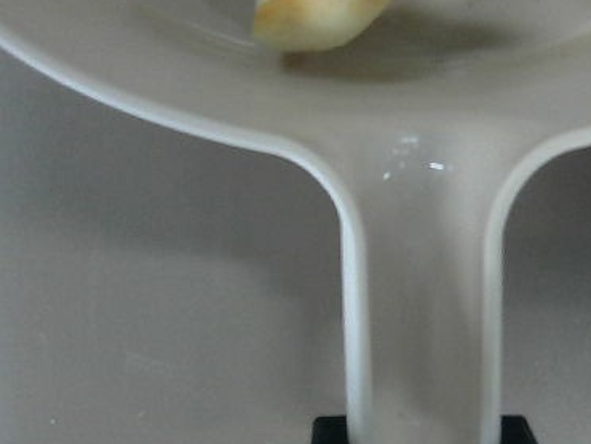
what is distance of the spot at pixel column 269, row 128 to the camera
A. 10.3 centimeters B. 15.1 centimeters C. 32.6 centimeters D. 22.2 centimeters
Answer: B
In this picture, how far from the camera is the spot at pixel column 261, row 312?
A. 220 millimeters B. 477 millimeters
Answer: A
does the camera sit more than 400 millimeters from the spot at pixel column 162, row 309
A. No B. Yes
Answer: A
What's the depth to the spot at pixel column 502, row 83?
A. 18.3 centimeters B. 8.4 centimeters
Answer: A
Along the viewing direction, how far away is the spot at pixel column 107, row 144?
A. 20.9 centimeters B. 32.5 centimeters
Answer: A
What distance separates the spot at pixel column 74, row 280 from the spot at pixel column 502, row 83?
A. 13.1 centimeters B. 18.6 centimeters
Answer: A
